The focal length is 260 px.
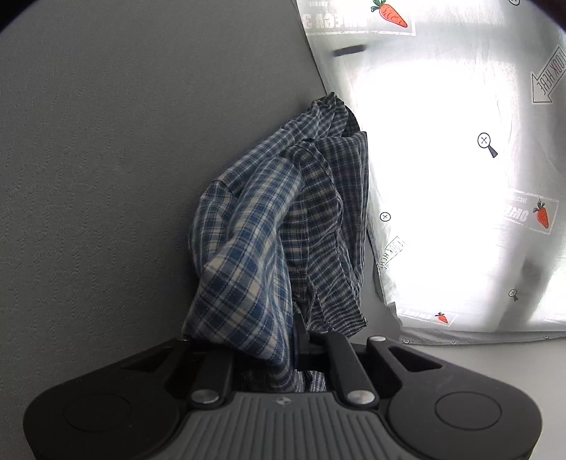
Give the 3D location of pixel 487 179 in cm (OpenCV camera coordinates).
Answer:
(39.1, -14.6, 37.5)

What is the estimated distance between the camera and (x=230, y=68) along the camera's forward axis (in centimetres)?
20.6

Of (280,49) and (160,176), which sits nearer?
(160,176)

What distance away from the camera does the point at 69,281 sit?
10.9 centimetres

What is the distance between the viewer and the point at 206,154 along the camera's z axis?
0.19 metres

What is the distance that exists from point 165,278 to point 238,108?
169 millimetres

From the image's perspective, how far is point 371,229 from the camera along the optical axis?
2.037ft

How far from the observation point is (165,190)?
16.5 cm

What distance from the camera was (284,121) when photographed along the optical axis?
291mm

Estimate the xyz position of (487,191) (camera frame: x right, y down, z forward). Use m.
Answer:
(0.403, -0.127, 0.392)

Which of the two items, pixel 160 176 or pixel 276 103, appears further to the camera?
pixel 276 103

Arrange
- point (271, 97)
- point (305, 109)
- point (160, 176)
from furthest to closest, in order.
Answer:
1. point (305, 109)
2. point (271, 97)
3. point (160, 176)

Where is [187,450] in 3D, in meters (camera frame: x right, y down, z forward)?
(-0.019, 0.039, 0.040)

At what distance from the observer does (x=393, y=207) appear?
1.880 ft

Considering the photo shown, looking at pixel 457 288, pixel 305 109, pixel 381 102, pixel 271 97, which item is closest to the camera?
pixel 271 97

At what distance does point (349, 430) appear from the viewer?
48mm

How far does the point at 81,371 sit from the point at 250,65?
31.1 cm

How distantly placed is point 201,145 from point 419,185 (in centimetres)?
46.5

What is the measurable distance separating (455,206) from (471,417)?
55.4 centimetres

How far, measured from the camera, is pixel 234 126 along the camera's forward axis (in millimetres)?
219

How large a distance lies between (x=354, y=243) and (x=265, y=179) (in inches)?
6.46

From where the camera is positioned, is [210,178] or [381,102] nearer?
[210,178]

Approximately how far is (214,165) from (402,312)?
82.7 centimetres
